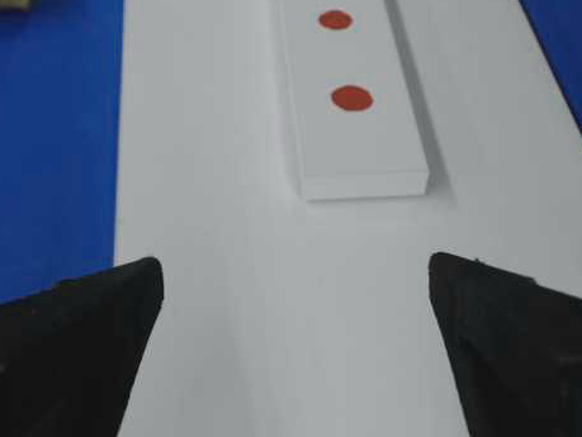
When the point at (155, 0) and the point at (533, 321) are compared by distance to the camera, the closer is the point at (533, 321).
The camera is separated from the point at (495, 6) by 46.7 centimeters.
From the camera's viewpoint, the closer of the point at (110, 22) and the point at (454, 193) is the point at (454, 193).
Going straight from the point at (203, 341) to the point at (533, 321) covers 23.0 centimeters.
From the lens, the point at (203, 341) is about 32.4 centimeters away.
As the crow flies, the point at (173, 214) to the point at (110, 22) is 14.9 centimeters.
